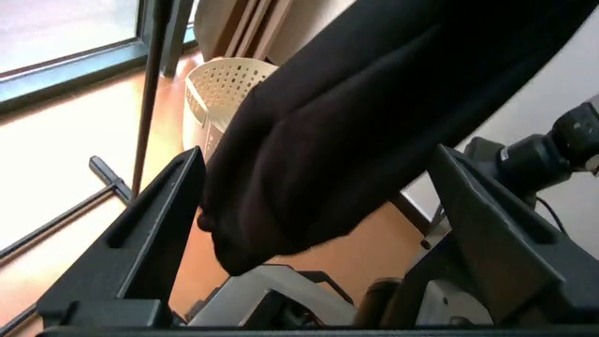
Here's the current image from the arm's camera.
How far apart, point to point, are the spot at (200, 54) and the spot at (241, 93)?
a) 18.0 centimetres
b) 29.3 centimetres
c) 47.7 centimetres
c) 47.7 centimetres
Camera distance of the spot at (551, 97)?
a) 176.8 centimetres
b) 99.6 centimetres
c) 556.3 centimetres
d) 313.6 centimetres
b) 99.6 centimetres
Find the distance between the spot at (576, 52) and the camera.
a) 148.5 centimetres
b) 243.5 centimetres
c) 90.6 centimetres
c) 90.6 centimetres
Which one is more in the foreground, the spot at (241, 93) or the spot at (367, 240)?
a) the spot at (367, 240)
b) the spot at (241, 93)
b) the spot at (241, 93)
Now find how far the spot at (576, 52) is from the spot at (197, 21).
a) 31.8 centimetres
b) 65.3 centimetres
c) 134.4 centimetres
c) 134.4 centimetres
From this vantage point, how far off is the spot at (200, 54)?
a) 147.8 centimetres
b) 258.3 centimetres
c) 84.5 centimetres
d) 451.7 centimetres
a) 147.8 centimetres
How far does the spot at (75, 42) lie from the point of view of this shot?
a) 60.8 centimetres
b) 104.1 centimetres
b) 104.1 centimetres
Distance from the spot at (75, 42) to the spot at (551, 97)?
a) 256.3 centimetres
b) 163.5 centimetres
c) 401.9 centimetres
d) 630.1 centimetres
b) 163.5 centimetres
